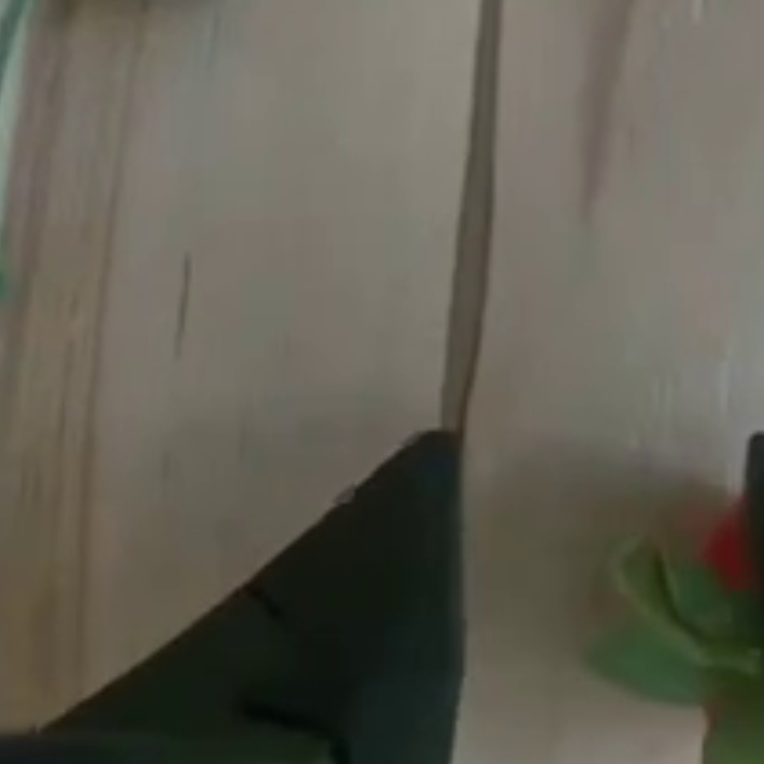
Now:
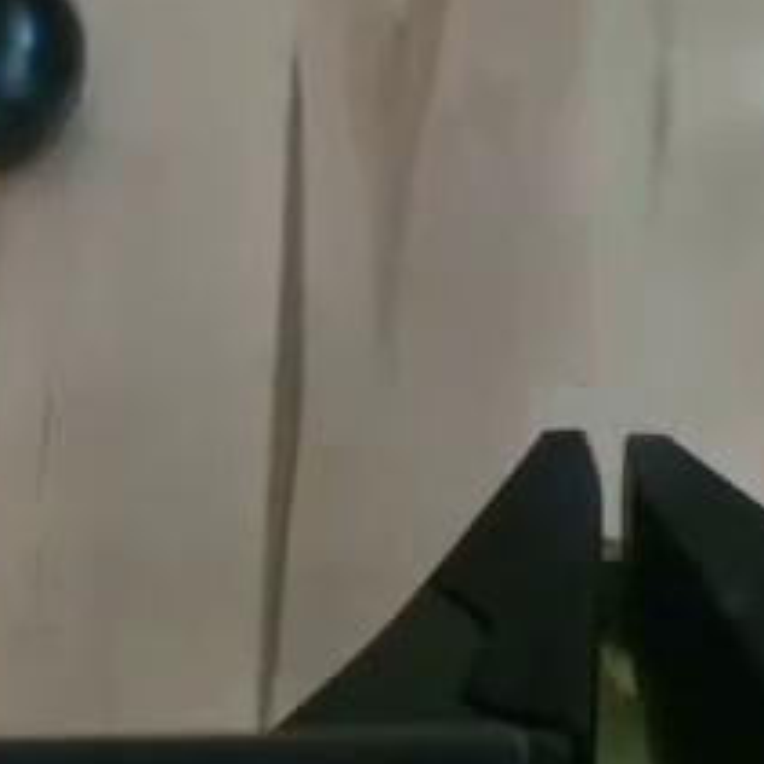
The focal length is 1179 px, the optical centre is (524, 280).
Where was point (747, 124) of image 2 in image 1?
out of view
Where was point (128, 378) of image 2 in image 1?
[284, 245]
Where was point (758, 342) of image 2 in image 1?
out of view
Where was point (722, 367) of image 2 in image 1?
out of view
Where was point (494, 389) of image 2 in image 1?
[709, 290]
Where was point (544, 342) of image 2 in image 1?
out of view
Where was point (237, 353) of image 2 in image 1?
[413, 224]
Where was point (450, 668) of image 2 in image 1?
on the gripper
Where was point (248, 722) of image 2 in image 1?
hidden
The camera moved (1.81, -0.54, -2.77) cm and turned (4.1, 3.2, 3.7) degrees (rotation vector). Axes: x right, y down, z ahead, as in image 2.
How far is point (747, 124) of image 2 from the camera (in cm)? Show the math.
Same point in image 1: out of view, so can't triangulate
Depth ~ 18.7 cm
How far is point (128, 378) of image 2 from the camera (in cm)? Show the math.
Same point in image 1: (284, 245)
Lens distortion: small
With the camera's turn undone = (284, 245) rotated by (-4.1, -3.2, -3.7) degrees = (215, 347)
Disparity in x = 215 - 128 = 87 px
Pixels from centre = 215 - 524 = -309 px
Depth = (focal length * move right - pixels from centre * move ahead) / disparity = (1179 * 1.81 - (-309) * (-2.77)) / 87 = (2133.99 - 855.93) / 87 = 1278.06 / 87 = 14.7 cm
